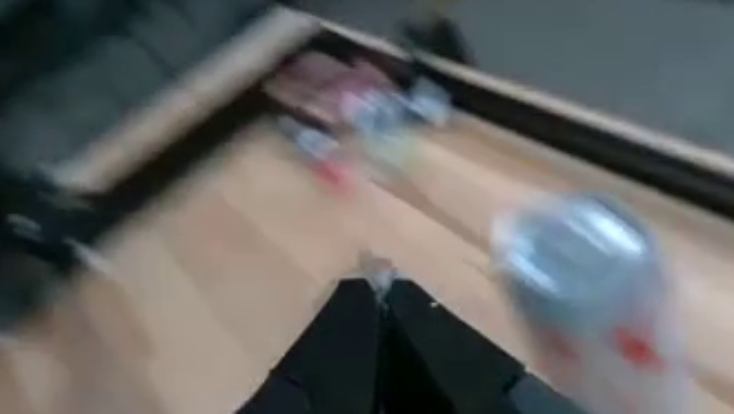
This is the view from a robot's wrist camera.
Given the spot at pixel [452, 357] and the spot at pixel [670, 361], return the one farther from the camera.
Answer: The spot at pixel [670, 361].
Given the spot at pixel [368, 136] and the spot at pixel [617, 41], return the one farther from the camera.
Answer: The spot at pixel [617, 41].
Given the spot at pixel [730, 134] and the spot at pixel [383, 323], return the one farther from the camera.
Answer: The spot at pixel [730, 134].
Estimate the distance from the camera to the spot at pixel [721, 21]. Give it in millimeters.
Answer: 1947 mm.
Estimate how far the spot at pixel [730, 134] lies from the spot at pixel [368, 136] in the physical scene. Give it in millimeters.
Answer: 1317 mm.
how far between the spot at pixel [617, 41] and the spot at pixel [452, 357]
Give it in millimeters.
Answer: 2146 mm.
